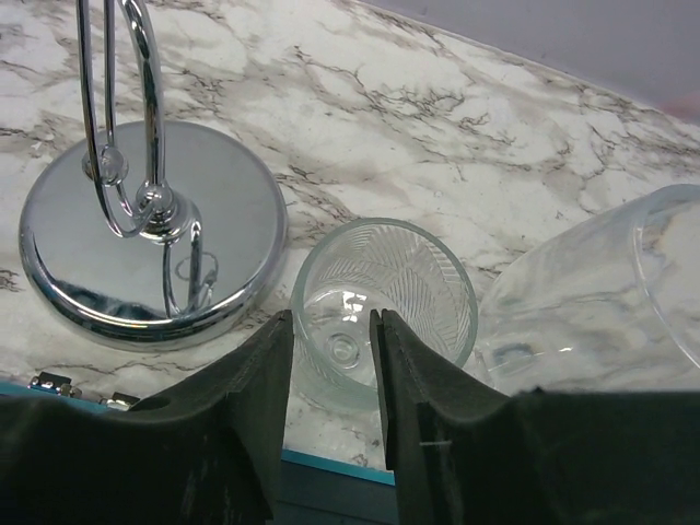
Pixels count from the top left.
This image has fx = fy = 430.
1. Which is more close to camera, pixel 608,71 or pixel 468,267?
Pixel 468,267
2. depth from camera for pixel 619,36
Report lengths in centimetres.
~38.8 centimeters
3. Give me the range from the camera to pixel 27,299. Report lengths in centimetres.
~23.0 centimeters
